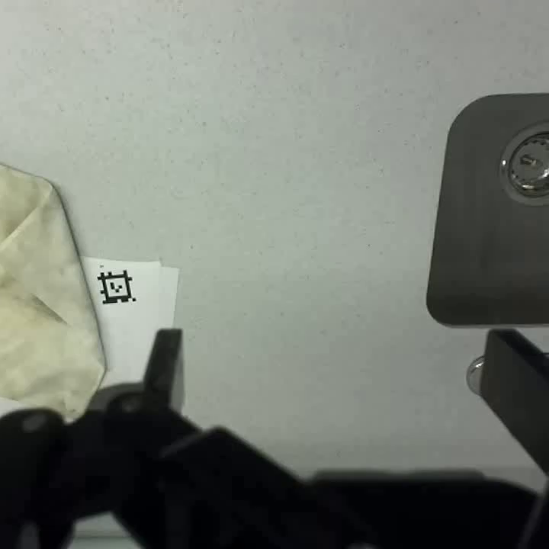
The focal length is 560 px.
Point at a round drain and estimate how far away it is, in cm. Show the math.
Pixel: (546, 153)
Opposite edges: (544, 123), (544, 203)
Size in the image = 203 - 123 = 80 px
True size ≈ 11.0 cm
Distance = focal length * true size / size in the image = 560 * 11.0 / 80 = 77.0 cm
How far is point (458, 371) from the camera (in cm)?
69.1
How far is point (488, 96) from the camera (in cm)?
57.7
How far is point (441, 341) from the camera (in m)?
0.676
